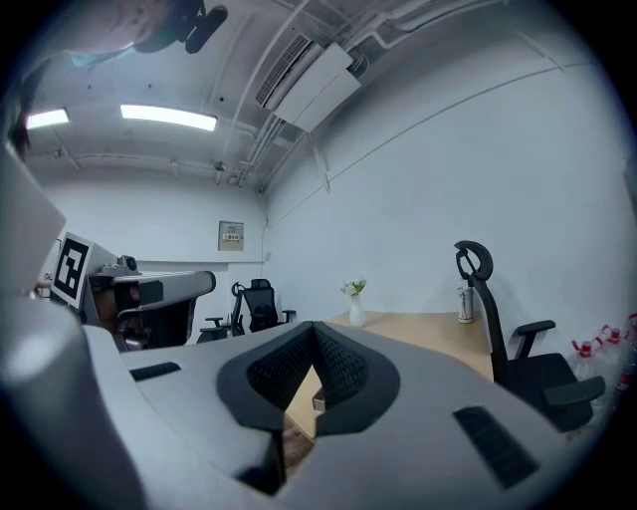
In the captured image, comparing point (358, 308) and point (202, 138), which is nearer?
point (358, 308)

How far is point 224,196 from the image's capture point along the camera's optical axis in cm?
255.7

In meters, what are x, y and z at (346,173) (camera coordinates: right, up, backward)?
(0.331, 0.790, -1.449)

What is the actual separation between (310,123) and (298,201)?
1073mm

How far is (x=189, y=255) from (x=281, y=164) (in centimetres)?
222.7

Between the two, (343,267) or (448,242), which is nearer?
(448,242)

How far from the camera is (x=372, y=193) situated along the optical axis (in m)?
1.214

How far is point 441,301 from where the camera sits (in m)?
0.770

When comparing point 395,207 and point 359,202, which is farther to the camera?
point 359,202

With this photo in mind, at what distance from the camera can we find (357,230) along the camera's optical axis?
4.384 ft

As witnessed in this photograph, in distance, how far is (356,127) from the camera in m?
1.331

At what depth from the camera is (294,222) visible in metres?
2.212

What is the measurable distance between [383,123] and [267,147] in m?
1.785

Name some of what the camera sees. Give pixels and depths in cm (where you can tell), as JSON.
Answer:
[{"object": "black chair", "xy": [537, 383]}, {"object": "white vase", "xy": [357, 318], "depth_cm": 87.3}]

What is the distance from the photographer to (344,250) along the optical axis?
1.445m

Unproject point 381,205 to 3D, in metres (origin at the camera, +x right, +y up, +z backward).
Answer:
(0.550, 0.361, -1.149)

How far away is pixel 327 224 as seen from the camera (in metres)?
1.645

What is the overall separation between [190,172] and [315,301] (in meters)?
3.126
